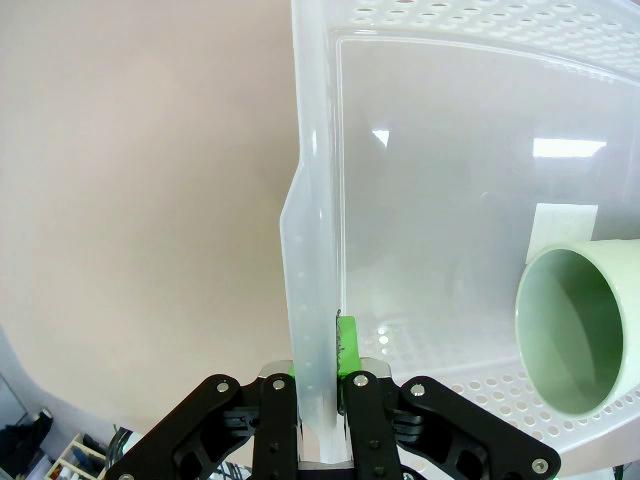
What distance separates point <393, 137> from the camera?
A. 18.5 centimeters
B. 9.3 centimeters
A. 18.5 centimeters
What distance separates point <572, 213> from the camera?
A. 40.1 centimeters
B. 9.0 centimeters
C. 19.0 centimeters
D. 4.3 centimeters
C. 19.0 centimeters
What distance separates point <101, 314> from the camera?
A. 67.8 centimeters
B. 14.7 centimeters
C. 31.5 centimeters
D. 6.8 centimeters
C. 31.5 centimeters
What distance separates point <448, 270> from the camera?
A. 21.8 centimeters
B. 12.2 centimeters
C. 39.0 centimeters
A. 21.8 centimeters
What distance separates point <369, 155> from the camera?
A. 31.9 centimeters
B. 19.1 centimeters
B. 19.1 centimeters
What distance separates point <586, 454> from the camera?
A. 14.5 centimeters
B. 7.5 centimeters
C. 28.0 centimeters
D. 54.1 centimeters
C. 28.0 centimeters
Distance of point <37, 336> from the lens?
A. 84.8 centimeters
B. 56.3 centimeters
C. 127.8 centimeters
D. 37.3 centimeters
D. 37.3 centimeters
